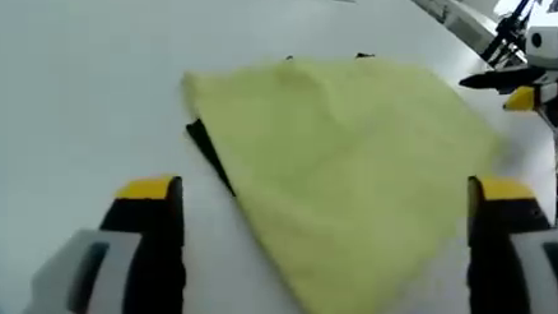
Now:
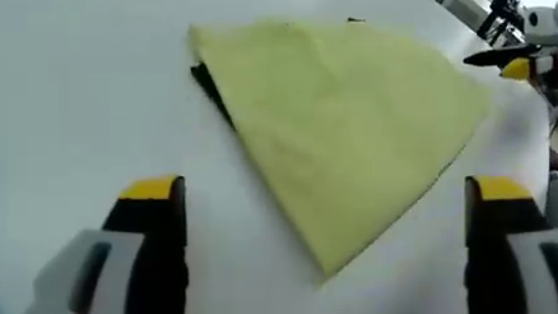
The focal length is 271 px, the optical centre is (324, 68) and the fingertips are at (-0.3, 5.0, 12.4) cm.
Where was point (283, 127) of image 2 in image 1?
[288, 193]
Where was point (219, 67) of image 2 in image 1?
[217, 122]
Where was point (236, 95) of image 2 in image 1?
[236, 156]
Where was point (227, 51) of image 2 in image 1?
[226, 102]
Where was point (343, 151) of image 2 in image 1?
[351, 217]
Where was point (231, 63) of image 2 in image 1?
[230, 116]
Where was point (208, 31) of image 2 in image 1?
[205, 78]
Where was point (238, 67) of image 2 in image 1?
[239, 122]
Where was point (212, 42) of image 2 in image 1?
[209, 92]
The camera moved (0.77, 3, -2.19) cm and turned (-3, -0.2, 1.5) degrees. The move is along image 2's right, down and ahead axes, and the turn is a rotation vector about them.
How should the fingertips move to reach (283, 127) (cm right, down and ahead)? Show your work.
In image 1: (288, 193)
Lens distortion: too large to triangulate
Depth by eye ≈ 18.2 cm
Right of the camera = (x - centre x) * depth / focal length = (283 - 324) * 18.2 / 271 = -2.8 cm
Down from the camera = (y - centre y) * depth / focal length = (127 - 68) * 18.2 / 271 = 4.0 cm
Offset = (right, down, depth) - fingertips = (-2.8, 4.0, 18.2) - (-0.3, 5.0, 12.4) = (-2.5, -1.0, 5.8) cm
Between the fingers? no
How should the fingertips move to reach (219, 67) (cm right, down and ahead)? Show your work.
In image 1: (217, 122)
Lens distortion: too large to triangulate
Depth by eye ≈ 19.6 cm
Right of the camera ≈ -8.0 cm
Down from the camera ≈ -0.1 cm
Offset = (right, down, depth) - fingertips = (-8.0, -0.1, 19.6) - (-0.3, 5.0, 12.4) = (-7.7, -5.1, 7.2) cm
Between the fingers? no
